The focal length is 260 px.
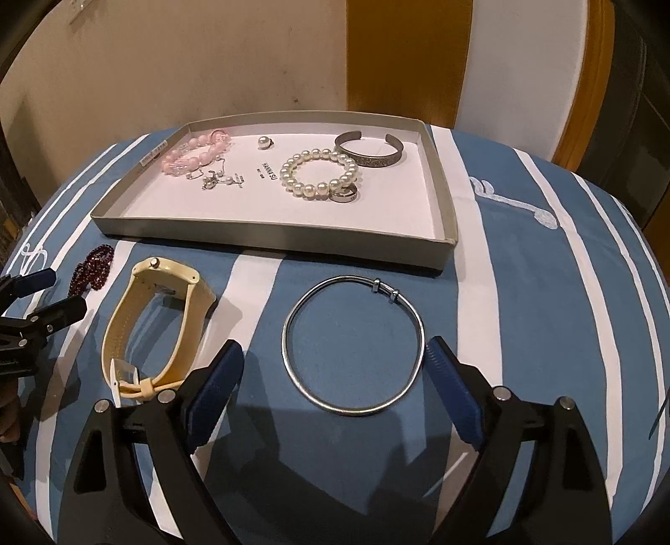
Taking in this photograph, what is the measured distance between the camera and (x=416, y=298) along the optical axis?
0.136 meters

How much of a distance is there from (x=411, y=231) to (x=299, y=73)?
32.3cm

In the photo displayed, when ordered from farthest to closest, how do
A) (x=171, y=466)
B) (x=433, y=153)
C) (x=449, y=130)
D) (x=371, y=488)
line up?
1. (x=449, y=130)
2. (x=433, y=153)
3. (x=371, y=488)
4. (x=171, y=466)

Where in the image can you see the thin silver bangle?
(353, 345)

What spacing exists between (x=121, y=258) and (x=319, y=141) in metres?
0.222

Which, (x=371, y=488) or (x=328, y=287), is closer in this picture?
(x=371, y=488)

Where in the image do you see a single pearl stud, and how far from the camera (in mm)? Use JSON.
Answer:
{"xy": [265, 143], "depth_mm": 240}

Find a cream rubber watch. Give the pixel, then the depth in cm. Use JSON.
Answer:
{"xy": [157, 331], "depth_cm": 12.4}

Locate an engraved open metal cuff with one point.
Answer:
(371, 153)

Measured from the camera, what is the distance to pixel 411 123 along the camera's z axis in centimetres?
23.6

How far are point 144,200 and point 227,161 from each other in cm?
9.8

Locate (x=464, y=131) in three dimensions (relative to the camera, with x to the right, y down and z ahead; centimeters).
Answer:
(19.8, -21.6, 31.7)

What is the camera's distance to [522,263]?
0.151 m

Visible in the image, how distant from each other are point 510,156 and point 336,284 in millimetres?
307

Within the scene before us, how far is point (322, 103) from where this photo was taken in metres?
0.342

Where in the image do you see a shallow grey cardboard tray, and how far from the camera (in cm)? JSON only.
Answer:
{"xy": [272, 241], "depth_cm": 14.5}

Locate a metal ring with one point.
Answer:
(344,194)

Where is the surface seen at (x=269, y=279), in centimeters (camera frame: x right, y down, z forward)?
(-3.7, 0.4, 14.4)

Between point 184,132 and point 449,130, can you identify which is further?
point 449,130

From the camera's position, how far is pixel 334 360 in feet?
0.385

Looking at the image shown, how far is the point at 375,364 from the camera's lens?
11.5cm

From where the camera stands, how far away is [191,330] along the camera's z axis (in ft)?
0.354

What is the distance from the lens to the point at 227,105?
35.8 centimetres
